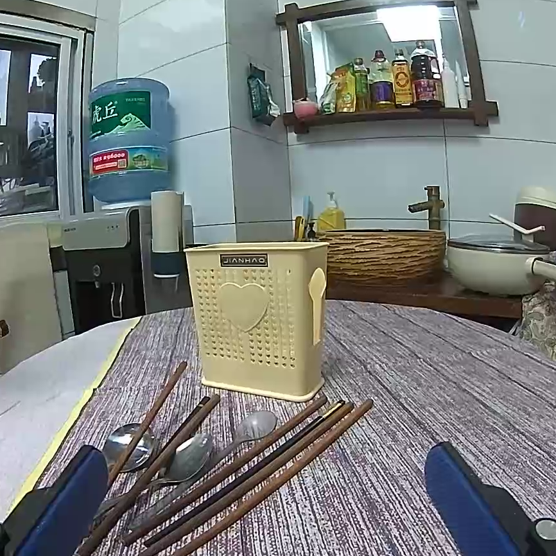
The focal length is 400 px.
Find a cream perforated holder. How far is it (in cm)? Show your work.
Position in the image: (257, 297)
Endpoints: (257, 243), (257, 393)
Apparent size = 393 - 243 = 150 px
True size ≈ 15.6 cm
Depth = focal length · true size / apparent size = 400 · 15.6 / 150 = 41.6 cm
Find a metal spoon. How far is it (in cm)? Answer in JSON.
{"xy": [118, 439], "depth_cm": 29.5}
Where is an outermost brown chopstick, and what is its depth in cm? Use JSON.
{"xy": [360, 410], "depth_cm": 35.8}
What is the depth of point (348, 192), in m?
1.331
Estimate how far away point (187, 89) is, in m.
1.074
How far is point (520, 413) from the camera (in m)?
0.323
